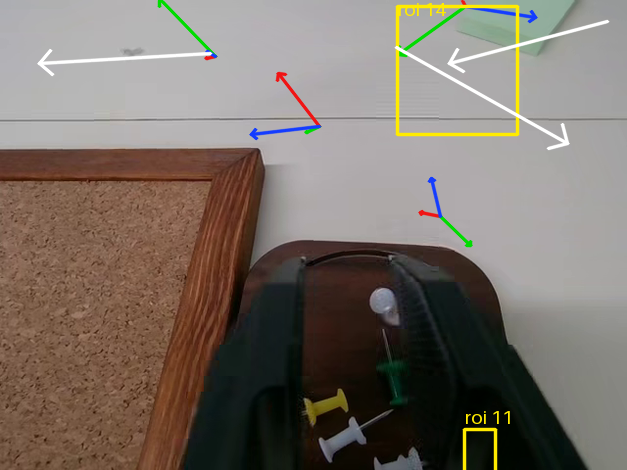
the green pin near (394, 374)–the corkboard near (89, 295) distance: 11.7 cm.
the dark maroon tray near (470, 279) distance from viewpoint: 14.5 cm.
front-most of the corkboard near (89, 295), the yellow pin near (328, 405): The yellow pin.
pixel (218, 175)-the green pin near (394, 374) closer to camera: The green pin near (394, 374).
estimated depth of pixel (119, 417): 12.3 cm.
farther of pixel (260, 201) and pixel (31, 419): Pixel (260, 201).
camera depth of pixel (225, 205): 16.4 cm.
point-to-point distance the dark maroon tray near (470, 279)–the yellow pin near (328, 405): 7.0 cm.
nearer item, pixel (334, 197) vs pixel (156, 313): Pixel (156, 313).
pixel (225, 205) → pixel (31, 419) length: 9.9 cm.
